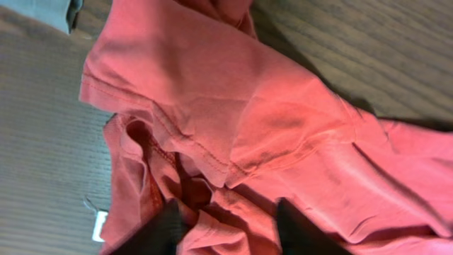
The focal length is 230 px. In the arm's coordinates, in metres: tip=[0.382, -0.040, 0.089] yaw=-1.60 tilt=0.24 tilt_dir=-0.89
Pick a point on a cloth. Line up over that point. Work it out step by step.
Cloth: pixel (233, 134)
Where the gripper would land: (208, 146)
Error right in the image: about 0.018 m
Error up in the image: about 0.008 m
Image right, in the arm's axes = (cos(yaw), sin(yaw)) = (cos(-1.60), sin(-1.60)) = (-0.029, -1.000)
Image up, in the arm's axes = (-sin(yaw), cos(yaw)) = (1.000, -0.029)
Move = error right * image right + error up * image up = 0.018 * (-0.029, -1.000) + 0.008 * (1.000, -0.029) = (0.007, -0.018) m
New position = tip + move = (0.382, -0.040) + (0.007, -0.018) = (0.389, -0.058) m
Length of the move = sqrt(0.007^2 + (-0.018)^2) = 0.019 m
Lined up before the move (within 0.02 m)? 0.019 < 0.02, so yes
